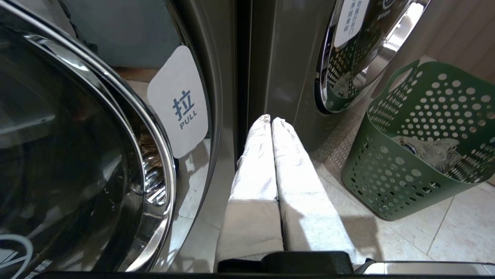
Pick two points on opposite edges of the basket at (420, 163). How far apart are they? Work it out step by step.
Actual size: about 44.9 cm
Endpoints: (397, 219), (461, 70)
Size in pixels = sqrt((461 - 397)^2 + (219 - 70)^2) = 162 px
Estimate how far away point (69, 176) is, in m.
0.178
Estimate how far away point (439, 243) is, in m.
0.714
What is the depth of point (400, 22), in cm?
55.8
